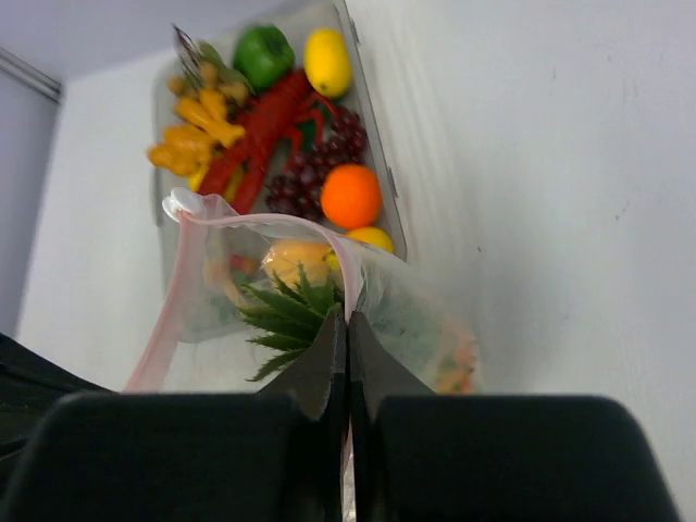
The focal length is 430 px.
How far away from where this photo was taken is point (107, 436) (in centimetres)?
3.3

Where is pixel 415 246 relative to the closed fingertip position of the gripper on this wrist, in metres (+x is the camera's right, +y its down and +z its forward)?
(0.080, -0.043, 0.373)

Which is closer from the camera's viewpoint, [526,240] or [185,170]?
[526,240]

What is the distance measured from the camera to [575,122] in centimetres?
48.8

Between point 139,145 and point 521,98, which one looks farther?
point 139,145

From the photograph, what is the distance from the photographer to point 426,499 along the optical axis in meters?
0.03

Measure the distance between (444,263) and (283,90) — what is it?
309mm

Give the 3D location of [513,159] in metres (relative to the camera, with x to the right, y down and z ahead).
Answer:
(0.192, -0.126, 0.503)

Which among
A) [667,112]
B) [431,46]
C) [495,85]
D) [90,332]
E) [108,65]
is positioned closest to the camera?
[667,112]

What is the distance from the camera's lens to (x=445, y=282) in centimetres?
49.9

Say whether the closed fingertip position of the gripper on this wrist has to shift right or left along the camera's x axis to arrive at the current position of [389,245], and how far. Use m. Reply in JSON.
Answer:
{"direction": "right", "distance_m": 0.044}

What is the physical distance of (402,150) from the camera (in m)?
0.56

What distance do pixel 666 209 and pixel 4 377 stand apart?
546 millimetres

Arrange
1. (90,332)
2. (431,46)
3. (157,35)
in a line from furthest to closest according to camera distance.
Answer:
1. (157,35)
2. (90,332)
3. (431,46)

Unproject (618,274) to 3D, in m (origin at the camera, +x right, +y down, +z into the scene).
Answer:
(0.276, 0.009, 0.438)

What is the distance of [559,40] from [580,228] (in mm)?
242

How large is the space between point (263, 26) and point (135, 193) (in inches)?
13.86

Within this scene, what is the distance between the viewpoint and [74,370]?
666mm

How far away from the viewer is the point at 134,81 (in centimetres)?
77.9

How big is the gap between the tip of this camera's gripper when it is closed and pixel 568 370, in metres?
0.37

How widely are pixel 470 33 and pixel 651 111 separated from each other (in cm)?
24.3

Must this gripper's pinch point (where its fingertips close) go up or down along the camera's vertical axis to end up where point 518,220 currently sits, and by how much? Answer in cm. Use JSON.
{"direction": "up", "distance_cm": 7.1}

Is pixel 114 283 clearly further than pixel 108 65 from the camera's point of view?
No

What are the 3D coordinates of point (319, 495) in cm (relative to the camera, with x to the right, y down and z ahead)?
(-0.5, 3.3, 6.1)

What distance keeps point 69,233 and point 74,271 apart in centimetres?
7.7

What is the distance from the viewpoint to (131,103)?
30.19 inches

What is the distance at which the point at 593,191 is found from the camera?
0.47m
